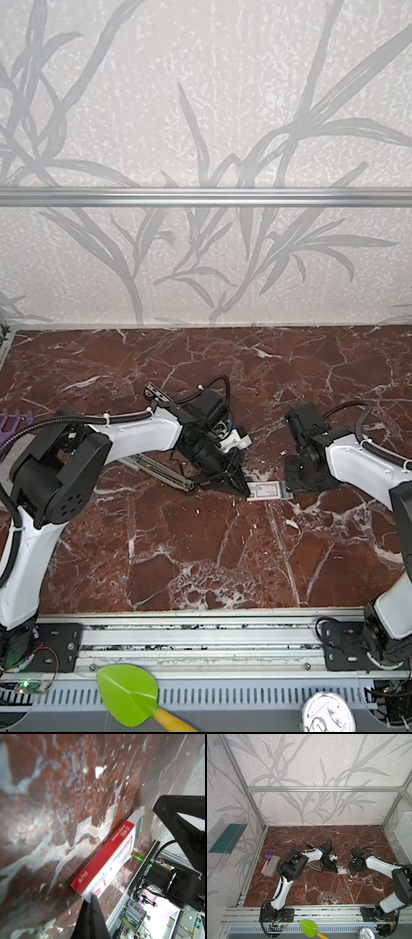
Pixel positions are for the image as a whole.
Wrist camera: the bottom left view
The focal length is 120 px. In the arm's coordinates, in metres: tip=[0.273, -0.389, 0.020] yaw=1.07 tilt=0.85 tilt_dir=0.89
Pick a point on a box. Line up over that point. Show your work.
Box: at (105, 861)
Going straight down, the gripper lands at: (81, 894)
Offset right in the picture ≈ 0.016 m
Offset up in the picture ≈ 0.034 m
Picture right, in the arm's axes = (cos(yaw), sin(yaw)) = (cos(1.07), sin(1.07)) = (0.480, 0.877)
Picture up, in the arm's axes = (-sin(yaw), cos(yaw)) = (-0.877, 0.480)
Move = offset right * picture right + offset up * picture up = 0.016 * (0.480, 0.877) + 0.034 * (-0.877, 0.480) = (-0.022, 0.030) m
Target = tip + move = (0.273, -0.389) + (-0.022, 0.030) = (0.251, -0.359) m
Distance to move = sqrt((-0.022)^2 + 0.030^2) = 0.037 m
Lined up already (within 0.02 m)? 0.037 >= 0.02, so no
